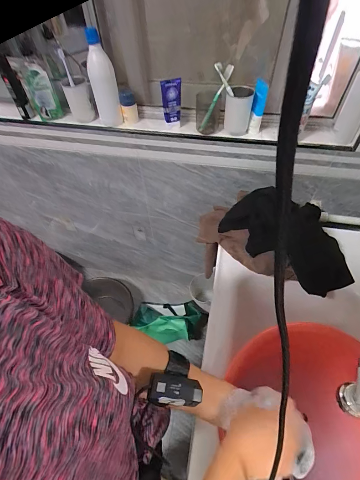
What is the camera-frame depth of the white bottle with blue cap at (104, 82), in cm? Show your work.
Opposite edges: (89, 26), (114, 126)
True span across the view ~ 32.7 cm
Span in the image = sqrt((114 - 89)**2 + (126 - 26)**2) = 103 px
Focal length ~ 270 px
Distance from the camera = focal length * true span / span in the image = 270 * 32.7 / 103 = 85.7 cm
